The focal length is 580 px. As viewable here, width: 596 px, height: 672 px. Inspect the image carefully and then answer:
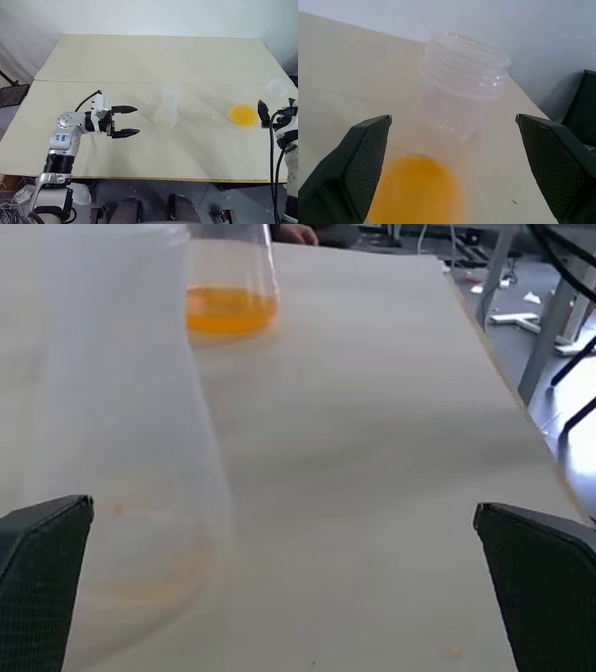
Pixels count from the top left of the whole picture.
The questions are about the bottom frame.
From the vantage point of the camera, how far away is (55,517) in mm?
83

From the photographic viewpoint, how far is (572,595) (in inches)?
3.08

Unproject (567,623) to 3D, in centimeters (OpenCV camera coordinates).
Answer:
(3.6, 2.4, 7.8)

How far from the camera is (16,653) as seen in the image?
0.065 meters

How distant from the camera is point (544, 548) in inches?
3.38

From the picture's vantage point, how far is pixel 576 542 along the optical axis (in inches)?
3.16

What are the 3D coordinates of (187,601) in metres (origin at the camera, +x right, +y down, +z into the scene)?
(-0.043, 0.061, 0.219)

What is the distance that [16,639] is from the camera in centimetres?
6.5

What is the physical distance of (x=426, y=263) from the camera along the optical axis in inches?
29.47

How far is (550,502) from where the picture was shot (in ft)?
1.029

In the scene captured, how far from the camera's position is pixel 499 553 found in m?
0.101

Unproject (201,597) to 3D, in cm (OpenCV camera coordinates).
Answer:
(-3.8, 5.9, 22.1)

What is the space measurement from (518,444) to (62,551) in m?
0.332
